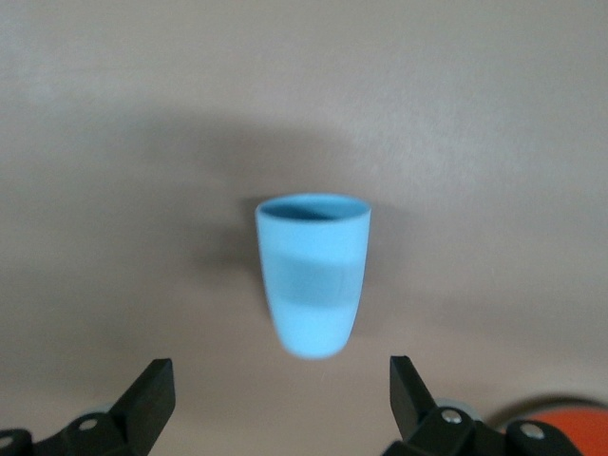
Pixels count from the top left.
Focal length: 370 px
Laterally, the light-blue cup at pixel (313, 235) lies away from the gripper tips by 1.6 cm to the right.
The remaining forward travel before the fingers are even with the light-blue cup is 7.0 cm.
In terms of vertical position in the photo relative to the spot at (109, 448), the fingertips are further up.
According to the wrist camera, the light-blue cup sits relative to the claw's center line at 4.9 cm up.
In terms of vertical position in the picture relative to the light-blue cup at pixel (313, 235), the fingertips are further down.
